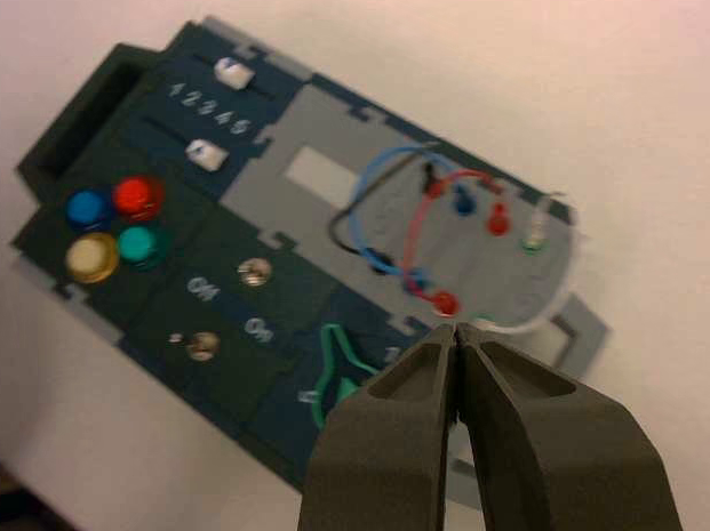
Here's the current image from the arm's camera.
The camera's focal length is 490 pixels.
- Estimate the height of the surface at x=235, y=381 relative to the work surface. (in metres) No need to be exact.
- 0.09 metres
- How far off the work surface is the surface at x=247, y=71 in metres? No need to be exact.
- 0.09 metres
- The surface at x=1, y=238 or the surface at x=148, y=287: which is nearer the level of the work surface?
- the surface at x=1, y=238
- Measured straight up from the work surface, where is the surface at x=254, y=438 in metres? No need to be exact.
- 0.08 metres
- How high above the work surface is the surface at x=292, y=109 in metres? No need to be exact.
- 0.09 metres
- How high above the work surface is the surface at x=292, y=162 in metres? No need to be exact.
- 0.08 metres
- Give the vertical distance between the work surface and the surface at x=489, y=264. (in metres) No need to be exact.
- 0.09 metres
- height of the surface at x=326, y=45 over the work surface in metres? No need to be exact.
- 0.00 metres
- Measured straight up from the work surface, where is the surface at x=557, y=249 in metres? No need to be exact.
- 0.08 metres
